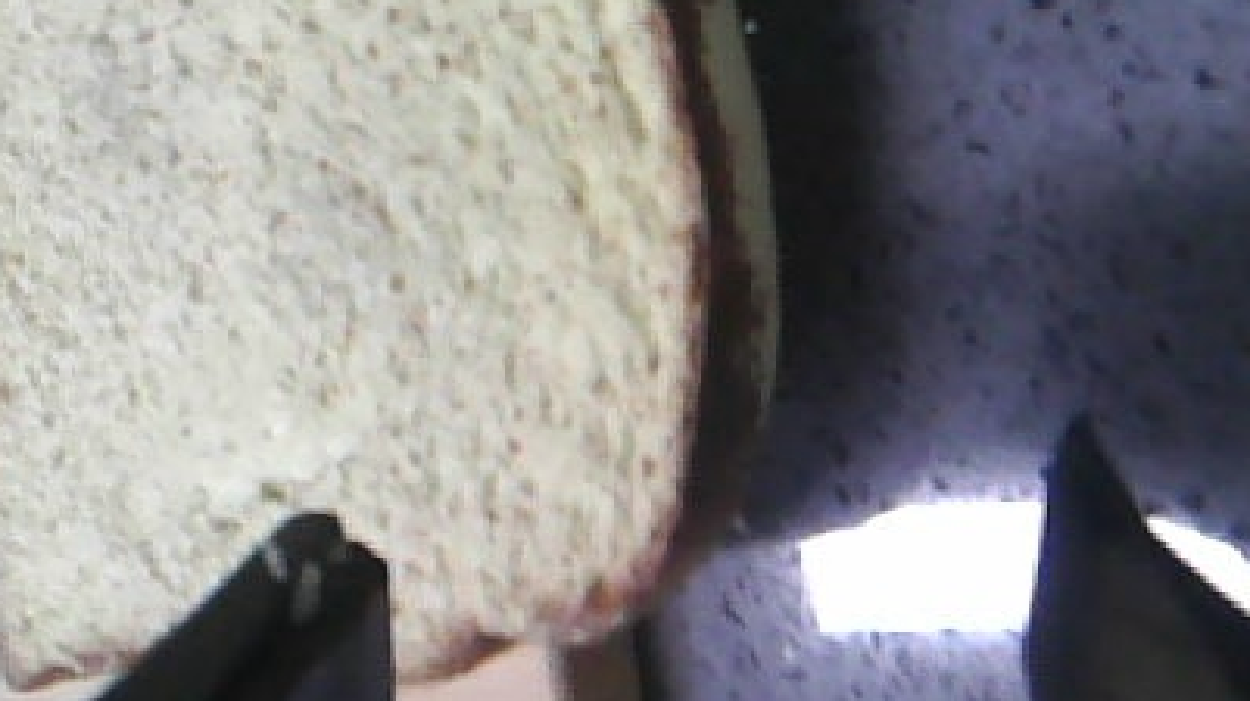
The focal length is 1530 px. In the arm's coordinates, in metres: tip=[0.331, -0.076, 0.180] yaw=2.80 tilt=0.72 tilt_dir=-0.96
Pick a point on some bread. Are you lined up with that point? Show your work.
Bread: at (353, 154)
Spot straight below the gripper: (1066, 490)
Offset right in the image ≈ -0.078 m
Offset up in the image ≈ 0.041 m
Image right, in the arm's axes = (cos(yaw), sin(yaw)) = (cos(2.80), sin(2.80)) = (-0.942, 0.335)
Image up, in the arm's axes = (-sin(yaw), cos(yaw)) = (-0.335, -0.942)
Move = offset right × image right + offset up × image up = -0.078 × (-0.942, 0.335) + 0.041 × (-0.335, -0.942) = (0.060, -0.065) m
Goal = tip + move = (0.331, -0.076) + (0.060, -0.065) = (0.391, -0.141) m
Length of the move = √(0.060² + (-0.065)²) = 0.088 m
Lined up (within 0.02 m)? 0.088 ≥ 0.02, so no
